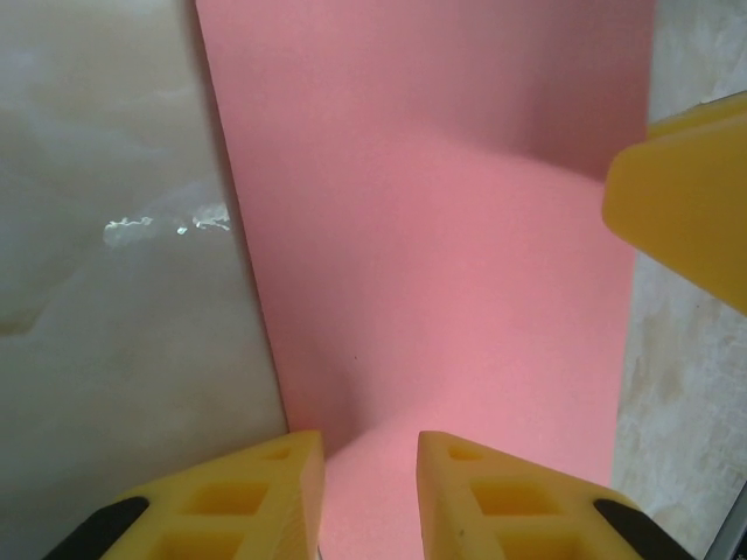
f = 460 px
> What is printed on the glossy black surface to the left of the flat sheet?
The surface to the left of the sheet is not black but a pale, greyish-beige colour with a marbled pattern.
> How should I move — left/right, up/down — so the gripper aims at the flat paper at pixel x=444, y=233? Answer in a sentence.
The move is 1.8 cm to the right and 3.4 cm up.
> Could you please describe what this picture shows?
The picture shows a flat pink sheet lying on a glossy, marbled pale surface, with the yellow gripper fingers at the bottom and another yellow object at the right edge.
